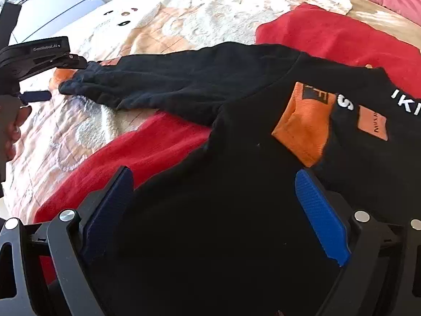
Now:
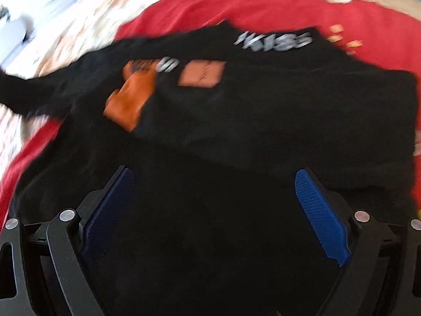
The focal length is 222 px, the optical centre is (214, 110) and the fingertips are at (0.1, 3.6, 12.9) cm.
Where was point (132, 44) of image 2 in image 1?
[287, 56]
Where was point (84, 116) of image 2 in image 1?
[239, 130]
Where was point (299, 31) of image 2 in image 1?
out of view
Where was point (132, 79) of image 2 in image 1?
[310, 106]
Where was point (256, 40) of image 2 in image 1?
[406, 103]
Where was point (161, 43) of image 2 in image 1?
[318, 69]
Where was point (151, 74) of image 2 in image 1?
[331, 107]
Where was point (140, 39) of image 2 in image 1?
[294, 53]
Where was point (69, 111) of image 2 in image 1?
[217, 117]
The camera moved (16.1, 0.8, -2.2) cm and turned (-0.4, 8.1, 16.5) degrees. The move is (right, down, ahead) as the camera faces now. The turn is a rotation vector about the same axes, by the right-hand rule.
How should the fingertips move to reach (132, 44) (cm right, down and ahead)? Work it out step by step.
Same point in image 1: (287, 56)
Lens distortion: too large to triangulate
Depth by eye: about 31.2 cm
Right of the camera: about -12.5 cm
Down from the camera: about -10.1 cm
Offset = (right, down, depth) - fingertips = (-12.5, -10.1, 31.2) - (0.1, 3.6, 12.9) = (-12.6, -13.7, 18.3) cm
Is that point where the fingertips would close? no
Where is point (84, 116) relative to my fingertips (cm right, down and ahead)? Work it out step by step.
Same point in image 1: (239, 130)
Lens distortion: too large to triangulate
Depth by eye: about 23.4 cm
Right of the camera: about -15.7 cm
Down from the camera: about 0.8 cm
Offset = (right, down, depth) - fingertips = (-15.7, 0.8, 23.4) - (0.1, 3.6, 12.9) = (-15.8, -2.8, 10.5) cm
Is that point where the fingertips would close? no
